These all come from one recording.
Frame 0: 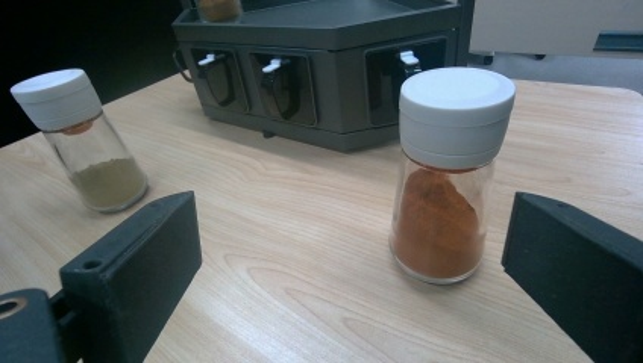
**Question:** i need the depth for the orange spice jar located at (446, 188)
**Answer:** 7.0 inches

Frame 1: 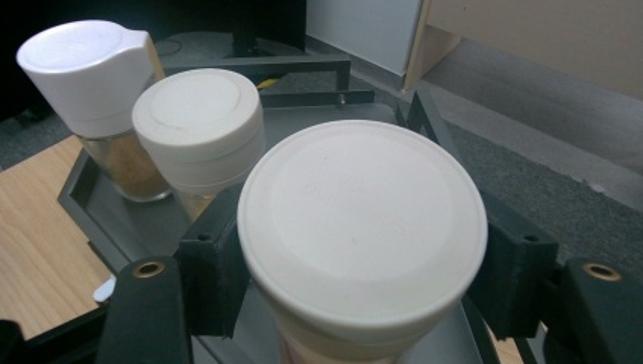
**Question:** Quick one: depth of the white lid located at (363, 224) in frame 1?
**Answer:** 2.7 inches

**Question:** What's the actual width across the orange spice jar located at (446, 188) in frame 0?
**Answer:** 2.0 inches

